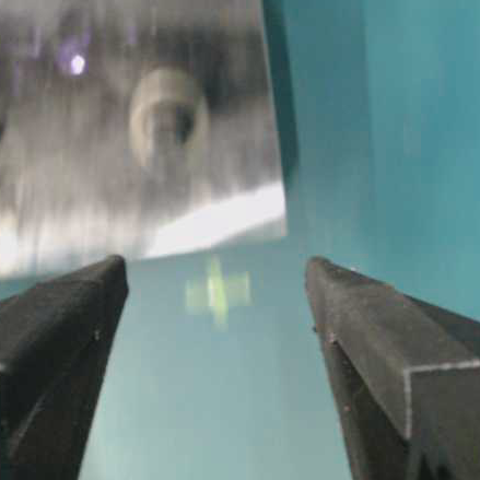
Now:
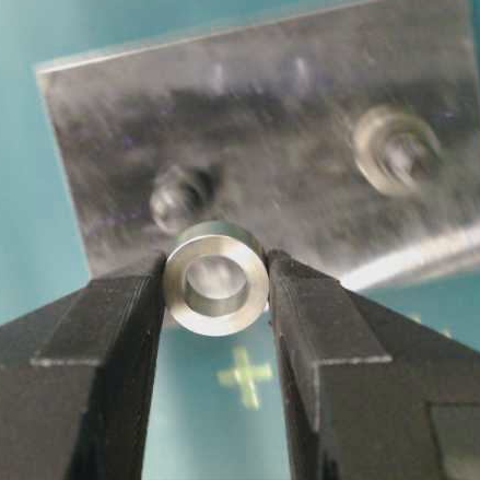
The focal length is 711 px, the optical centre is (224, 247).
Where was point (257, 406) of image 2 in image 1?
hidden
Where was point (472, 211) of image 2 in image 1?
[260, 177]
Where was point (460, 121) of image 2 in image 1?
[249, 85]
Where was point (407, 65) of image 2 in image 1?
[193, 21]
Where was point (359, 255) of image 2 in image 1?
[142, 220]
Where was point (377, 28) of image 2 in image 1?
out of view
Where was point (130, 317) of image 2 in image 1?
on the gripper
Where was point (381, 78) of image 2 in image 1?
[166, 33]
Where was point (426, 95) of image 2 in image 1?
[214, 55]
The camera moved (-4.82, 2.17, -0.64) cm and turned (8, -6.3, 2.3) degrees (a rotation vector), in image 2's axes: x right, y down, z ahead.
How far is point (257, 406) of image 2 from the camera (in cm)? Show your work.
Same point in image 1: hidden, so can't triangulate
Depth ~ 29.7 cm
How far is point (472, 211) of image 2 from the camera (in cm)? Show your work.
Same point in image 1: (260, 177)
Lens distortion: small
Corrected for the turn = (260, 177) rotated by (-8, 6.3, -2.3) degrees = (338, 273)
Disparity in x = 338 - 472 = -134 px
Pixels from centre = 338 - 224 = 114 px
Depth = (focal length * move right - pixels from centre * move ahead) / disparity = (711 * (-4.82) - 114 * (-0.64)) / (-134) = (-3427.02 - (-72.96)) / (-134) = -3354.06 / (-134) = 25.0 cm
